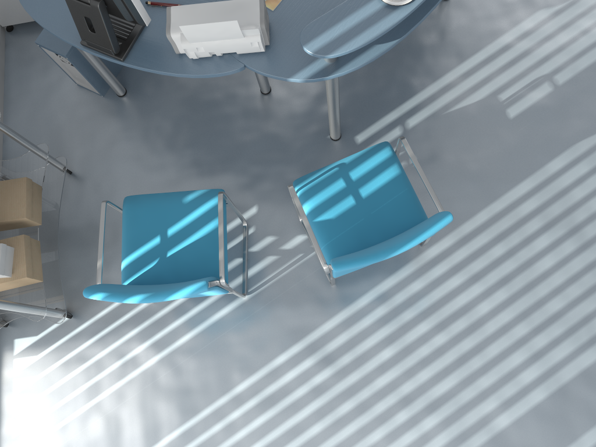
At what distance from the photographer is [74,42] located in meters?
2.20

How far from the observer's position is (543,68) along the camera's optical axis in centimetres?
278

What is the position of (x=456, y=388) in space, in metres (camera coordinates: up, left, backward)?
(-0.77, -0.74, -2.41)

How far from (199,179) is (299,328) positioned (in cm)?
97

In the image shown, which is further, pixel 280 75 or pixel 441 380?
pixel 441 380

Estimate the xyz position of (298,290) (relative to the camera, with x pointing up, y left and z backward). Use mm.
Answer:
(-336, -4, -2599)

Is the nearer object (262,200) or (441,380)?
(441,380)

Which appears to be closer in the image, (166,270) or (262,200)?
(166,270)

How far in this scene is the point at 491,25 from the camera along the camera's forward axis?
2.87 m

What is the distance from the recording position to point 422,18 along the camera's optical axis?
2068mm

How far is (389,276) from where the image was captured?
257 cm

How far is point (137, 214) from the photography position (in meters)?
2.35

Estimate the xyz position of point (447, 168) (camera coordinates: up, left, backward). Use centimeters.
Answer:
(29, -78, -269)

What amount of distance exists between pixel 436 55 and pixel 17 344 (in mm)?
2714

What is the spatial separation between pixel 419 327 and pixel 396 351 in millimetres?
160

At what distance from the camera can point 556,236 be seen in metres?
2.55

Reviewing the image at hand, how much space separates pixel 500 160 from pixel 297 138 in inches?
42.2

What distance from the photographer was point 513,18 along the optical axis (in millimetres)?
2872

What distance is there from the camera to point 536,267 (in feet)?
8.26

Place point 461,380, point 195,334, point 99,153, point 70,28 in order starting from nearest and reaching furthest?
point 70,28, point 461,380, point 195,334, point 99,153

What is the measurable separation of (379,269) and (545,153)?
1.05 metres

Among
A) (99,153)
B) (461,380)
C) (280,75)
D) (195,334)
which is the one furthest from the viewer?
(99,153)

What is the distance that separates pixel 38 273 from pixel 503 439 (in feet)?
7.43
